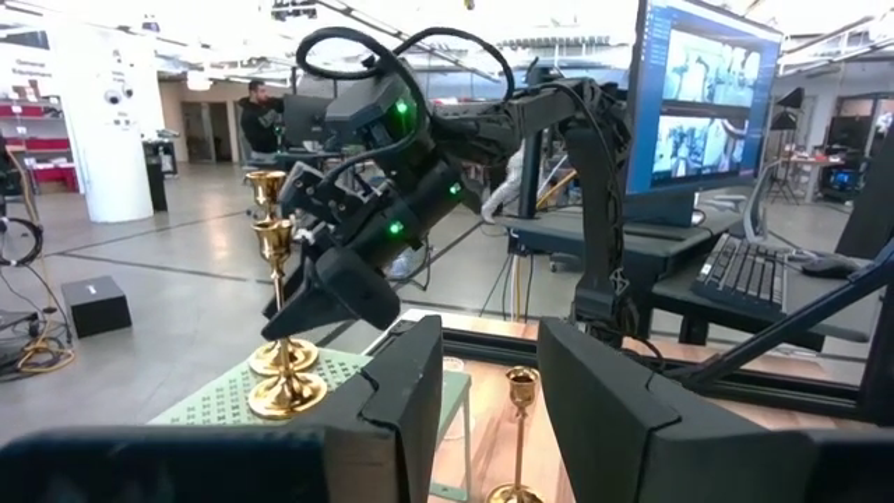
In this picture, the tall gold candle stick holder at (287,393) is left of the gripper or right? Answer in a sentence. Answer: The side of the gripper that the tall gold candle stick holder at (287,393) is on is the left.
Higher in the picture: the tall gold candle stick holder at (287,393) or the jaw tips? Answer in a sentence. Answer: In the picture, the jaw tips appear higher than the tall gold candle stick holder at (287,393).
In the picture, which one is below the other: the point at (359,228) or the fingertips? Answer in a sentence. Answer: In the picture, the fingertips are below the point at (359,228).
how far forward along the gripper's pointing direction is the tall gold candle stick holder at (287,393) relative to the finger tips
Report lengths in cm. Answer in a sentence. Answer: Along the tool axis, the tall gold candle stick holder at (287,393) sits beyond the tool tip by 23.5 centimeters.
